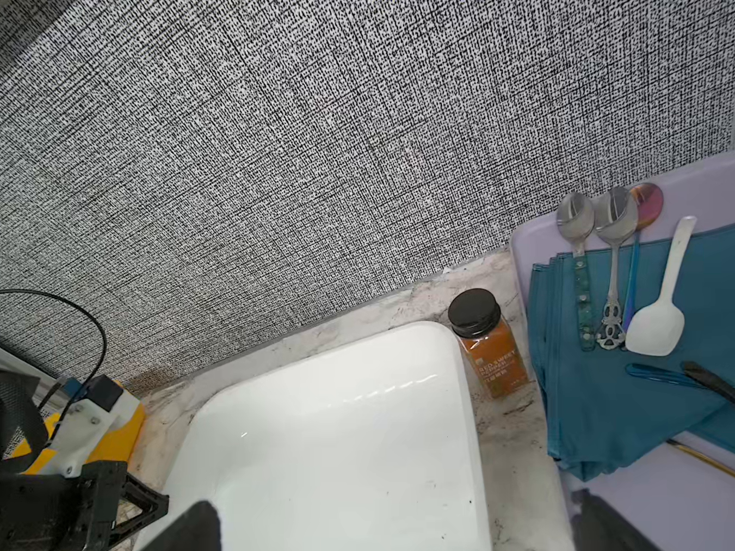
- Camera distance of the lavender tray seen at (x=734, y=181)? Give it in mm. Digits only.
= 394
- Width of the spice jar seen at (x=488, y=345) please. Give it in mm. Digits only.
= 46
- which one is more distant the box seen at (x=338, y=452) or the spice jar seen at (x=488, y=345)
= box
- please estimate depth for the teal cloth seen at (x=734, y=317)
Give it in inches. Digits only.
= 11.9
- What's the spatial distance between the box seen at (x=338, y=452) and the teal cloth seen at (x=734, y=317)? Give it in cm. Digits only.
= 37.2
